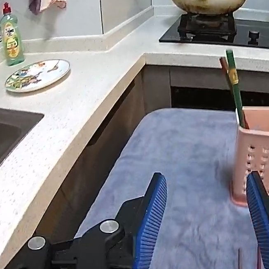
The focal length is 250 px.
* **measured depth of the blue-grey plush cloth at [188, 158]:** 0.471 meters
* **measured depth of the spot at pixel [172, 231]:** 0.352 meters
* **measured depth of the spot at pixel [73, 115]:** 0.512 meters
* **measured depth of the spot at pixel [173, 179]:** 0.435 meters
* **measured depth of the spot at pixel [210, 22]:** 0.906 meters
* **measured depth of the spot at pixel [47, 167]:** 0.399 meters
